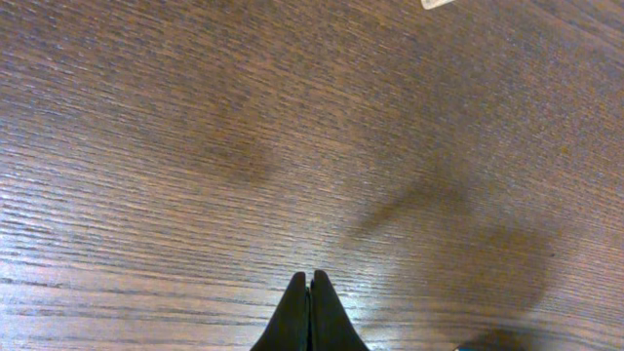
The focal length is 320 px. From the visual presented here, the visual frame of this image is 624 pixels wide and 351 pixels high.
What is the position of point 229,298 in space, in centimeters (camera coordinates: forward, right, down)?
(12.7, -3.4, 4.9)

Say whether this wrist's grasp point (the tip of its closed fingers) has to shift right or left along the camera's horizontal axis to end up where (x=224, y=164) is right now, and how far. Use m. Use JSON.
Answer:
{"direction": "left", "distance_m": 0.031}

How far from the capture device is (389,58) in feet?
0.40

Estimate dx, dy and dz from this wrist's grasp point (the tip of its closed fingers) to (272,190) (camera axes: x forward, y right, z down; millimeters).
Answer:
(27, -15, -28)

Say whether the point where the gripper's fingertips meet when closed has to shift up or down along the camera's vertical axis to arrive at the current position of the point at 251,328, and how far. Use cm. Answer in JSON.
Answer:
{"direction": "down", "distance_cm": 3.0}

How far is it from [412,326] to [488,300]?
4.4 cm

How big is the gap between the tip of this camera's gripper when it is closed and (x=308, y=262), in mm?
37

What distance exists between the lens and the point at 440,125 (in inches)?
5.25

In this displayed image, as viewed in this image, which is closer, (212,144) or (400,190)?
(212,144)

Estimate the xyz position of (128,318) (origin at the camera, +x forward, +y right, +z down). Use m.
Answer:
(0.119, -0.070, 0.054)

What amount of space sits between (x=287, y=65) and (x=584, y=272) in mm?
195

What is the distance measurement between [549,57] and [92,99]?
0.599ft

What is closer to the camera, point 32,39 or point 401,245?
point 32,39

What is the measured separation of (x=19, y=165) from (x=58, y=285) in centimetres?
4.3

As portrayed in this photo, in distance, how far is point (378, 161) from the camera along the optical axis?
5.12 inches

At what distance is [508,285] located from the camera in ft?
0.53

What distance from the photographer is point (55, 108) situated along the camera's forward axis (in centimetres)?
9.9

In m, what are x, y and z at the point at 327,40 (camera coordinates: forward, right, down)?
(0.115, 0.005, -0.050)

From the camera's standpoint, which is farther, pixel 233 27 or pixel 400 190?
pixel 400 190

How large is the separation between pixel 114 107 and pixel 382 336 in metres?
0.15

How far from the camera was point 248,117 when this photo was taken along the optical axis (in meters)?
0.11

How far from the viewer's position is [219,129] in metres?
0.11

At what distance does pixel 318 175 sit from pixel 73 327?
0.349 feet

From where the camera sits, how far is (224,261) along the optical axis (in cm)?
12.3

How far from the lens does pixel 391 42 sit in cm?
12.1
